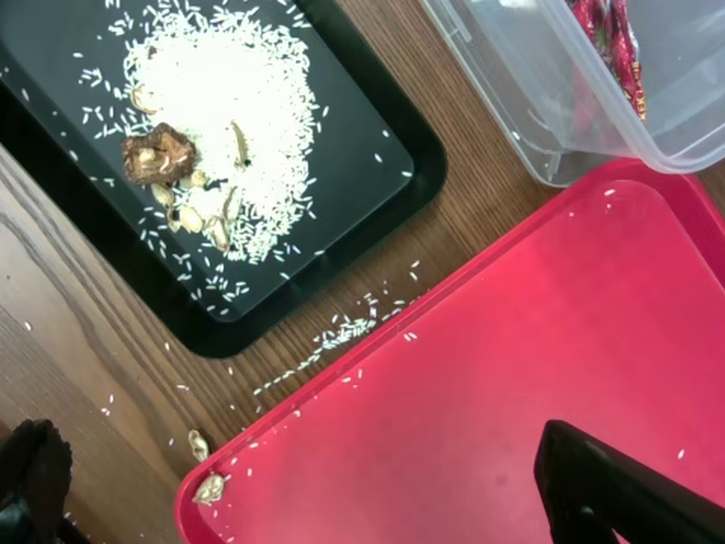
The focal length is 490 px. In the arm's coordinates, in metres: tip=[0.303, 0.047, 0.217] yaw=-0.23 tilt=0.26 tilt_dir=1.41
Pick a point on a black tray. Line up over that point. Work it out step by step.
Black tray: pixel (8, 68)
Spot straight below the gripper: (307, 258)
Gap right in the picture ≈ -0.185 m
Gap up in the picture ≈ 0.115 m
Picture right, in the arm's axes = (cos(yaw), sin(yaw)) = (cos(-0.23), sin(-0.23)) = (0.974, -0.228)
Picture up, in the arm's axes = (-sin(yaw), cos(yaw)) = (0.228, 0.974)
Move = gap right × picture right + gap up × picture up = -0.185 × (0.974, -0.228) + 0.115 × (0.228, 0.974) = (-0.154, 0.154) m
New position = tip + move = (0.303, 0.047) + (-0.154, 0.154) = (0.149, 0.201) m
Distance to move = √((-0.154)² + 0.154²) = 0.218 m
Lined up to begin with (within 0.02 m)? 0.218 ≥ 0.02, so no
